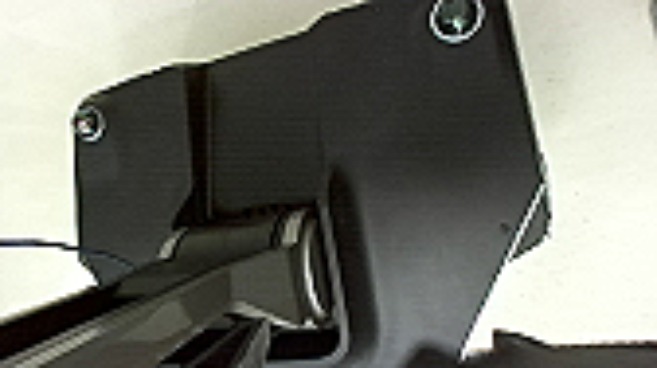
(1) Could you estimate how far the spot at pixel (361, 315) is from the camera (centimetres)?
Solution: 38.7 centimetres
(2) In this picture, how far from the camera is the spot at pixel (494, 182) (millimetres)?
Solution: 378 millimetres
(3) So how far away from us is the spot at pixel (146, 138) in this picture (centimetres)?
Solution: 51.4 centimetres
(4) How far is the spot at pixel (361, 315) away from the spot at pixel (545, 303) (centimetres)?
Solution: 41.0 centimetres
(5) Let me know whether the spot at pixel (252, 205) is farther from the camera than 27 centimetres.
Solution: yes
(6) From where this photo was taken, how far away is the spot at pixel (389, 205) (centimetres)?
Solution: 39.7 centimetres
